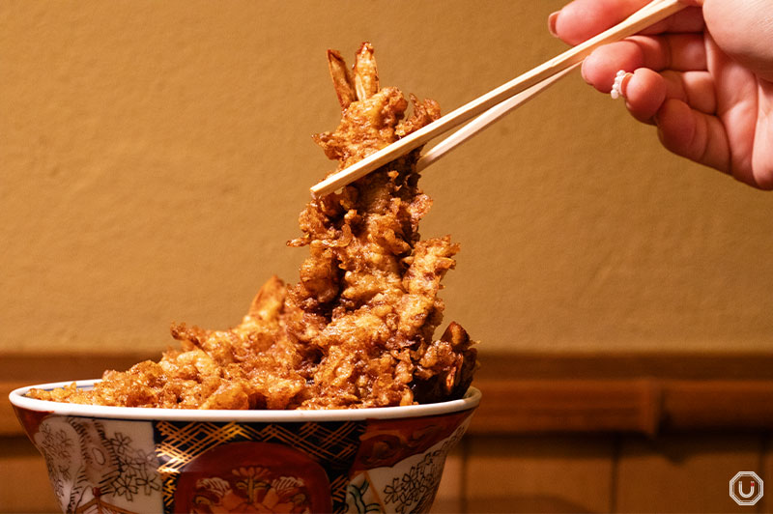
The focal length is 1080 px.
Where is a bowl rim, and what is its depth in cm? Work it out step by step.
Pixel: (233, 414)
Edges: (9, 398), (476, 406)
Apparent span = √((476 - 9)² + (406 - 398)²) = 467 px
Real span ≈ 16.0 cm
Distance from the camera = focal length · real span / apparent span = 1080 · 16.0 / 467 = 37.0 cm
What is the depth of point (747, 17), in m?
0.53
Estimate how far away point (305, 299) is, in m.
0.45
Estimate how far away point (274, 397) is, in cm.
39.6
